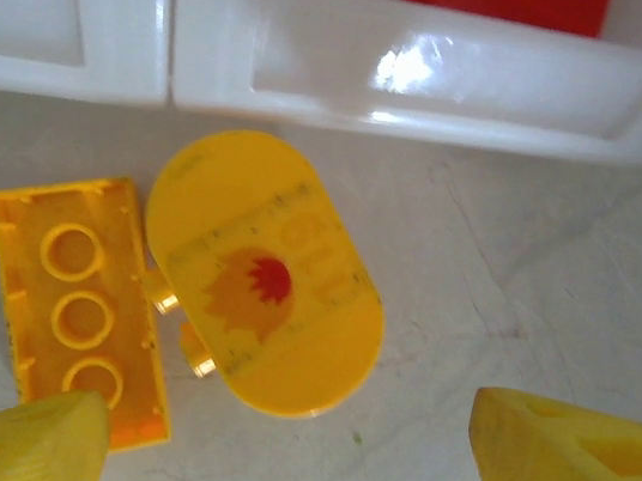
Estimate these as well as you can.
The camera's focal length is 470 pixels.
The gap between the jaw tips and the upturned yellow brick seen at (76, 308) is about six centimetres.
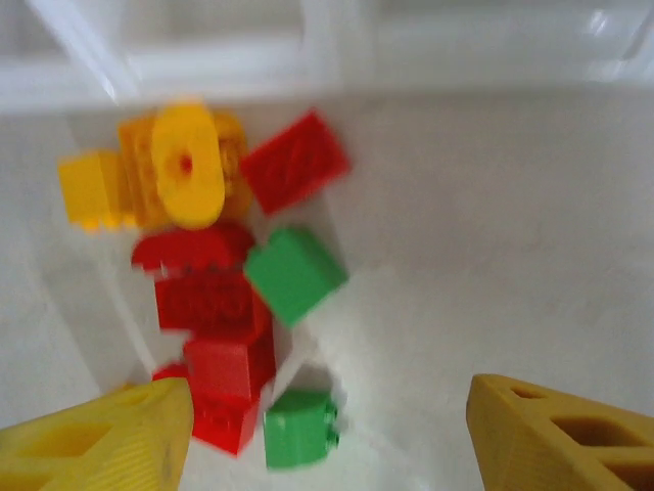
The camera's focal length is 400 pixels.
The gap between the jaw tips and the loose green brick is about ten centimetres.
